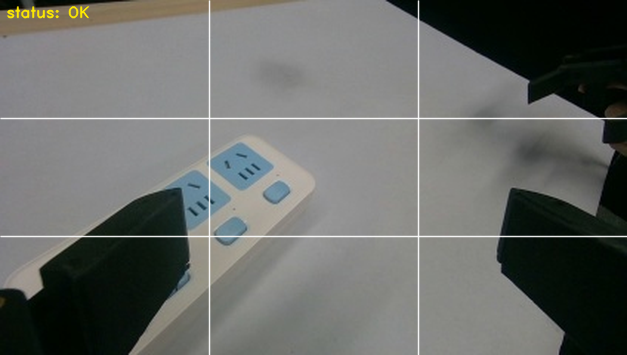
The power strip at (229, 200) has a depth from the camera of 19.9 centimetres.
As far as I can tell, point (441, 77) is 46.3 centimetres from the camera.
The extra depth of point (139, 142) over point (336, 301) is 4.7 centimetres.
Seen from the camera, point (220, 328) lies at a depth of 17.6 centimetres.
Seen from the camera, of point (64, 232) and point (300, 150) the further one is point (300, 150).
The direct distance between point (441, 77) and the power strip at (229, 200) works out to 39.0 centimetres.
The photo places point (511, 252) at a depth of 8.0 centimetres.
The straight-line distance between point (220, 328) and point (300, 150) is 16.1 centimetres.
